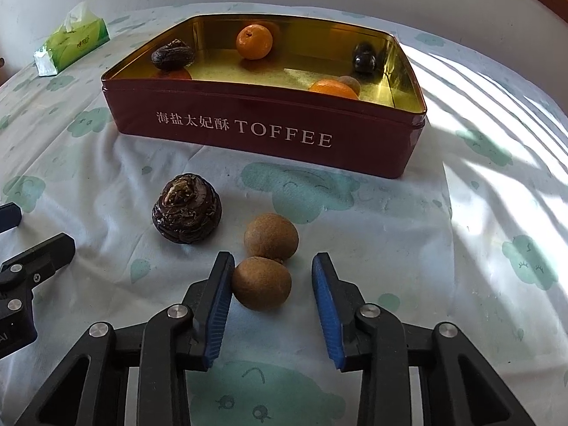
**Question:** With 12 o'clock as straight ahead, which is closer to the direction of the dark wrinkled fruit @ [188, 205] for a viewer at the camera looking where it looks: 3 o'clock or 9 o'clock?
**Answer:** 9 o'clock

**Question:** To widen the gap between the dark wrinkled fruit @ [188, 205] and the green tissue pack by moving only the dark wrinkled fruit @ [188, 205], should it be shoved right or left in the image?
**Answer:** right

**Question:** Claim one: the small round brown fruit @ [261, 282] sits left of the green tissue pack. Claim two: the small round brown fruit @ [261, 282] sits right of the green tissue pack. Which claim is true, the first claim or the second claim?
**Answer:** the second claim

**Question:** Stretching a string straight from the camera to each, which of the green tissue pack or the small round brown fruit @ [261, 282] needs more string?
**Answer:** the green tissue pack

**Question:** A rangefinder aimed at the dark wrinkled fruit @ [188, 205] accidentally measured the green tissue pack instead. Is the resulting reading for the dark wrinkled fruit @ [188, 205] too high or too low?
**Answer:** too high

